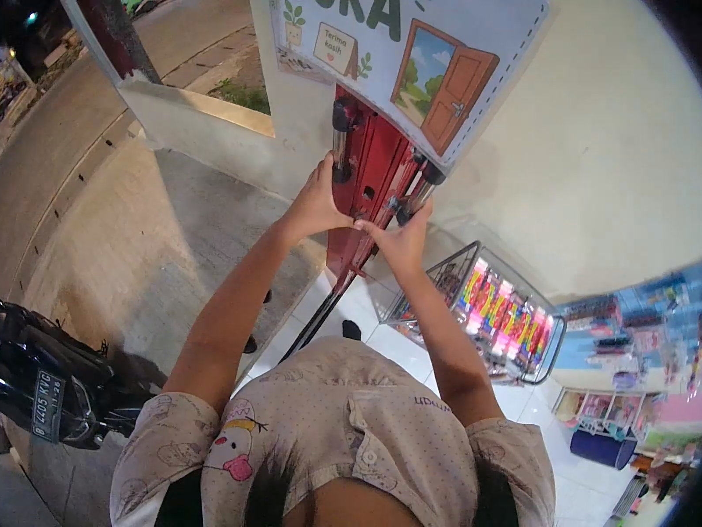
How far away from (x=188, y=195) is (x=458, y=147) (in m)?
1.901

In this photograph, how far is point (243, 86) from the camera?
2.335 metres

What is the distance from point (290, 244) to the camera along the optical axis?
0.404 metres

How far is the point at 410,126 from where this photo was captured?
223 mm

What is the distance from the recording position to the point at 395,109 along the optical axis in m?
0.222

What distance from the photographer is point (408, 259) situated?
0.422 m

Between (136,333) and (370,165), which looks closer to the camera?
(370,165)

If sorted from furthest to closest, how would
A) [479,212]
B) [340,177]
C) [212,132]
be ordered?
[212,132] > [479,212] > [340,177]

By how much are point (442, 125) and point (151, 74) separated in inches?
82.73

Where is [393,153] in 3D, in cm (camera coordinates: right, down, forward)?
(5.1, -12.8, 29.7)

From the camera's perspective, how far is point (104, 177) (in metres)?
1.785

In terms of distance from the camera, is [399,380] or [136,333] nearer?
[399,380]

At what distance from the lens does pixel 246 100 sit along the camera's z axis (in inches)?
89.17

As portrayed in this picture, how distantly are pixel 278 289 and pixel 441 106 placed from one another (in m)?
1.419

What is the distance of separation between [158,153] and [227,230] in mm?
1166

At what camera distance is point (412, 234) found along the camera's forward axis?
1.352 ft

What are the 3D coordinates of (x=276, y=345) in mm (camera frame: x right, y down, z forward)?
(-376, 416, 1294)

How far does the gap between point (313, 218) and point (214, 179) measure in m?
1.582

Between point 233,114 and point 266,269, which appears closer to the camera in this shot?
point 266,269

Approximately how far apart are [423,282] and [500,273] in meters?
0.452

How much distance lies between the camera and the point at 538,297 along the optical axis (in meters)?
0.717

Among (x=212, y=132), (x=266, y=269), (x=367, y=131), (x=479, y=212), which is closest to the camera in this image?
(x=367, y=131)

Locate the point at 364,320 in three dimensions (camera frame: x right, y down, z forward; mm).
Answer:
(71, 285, 1345)
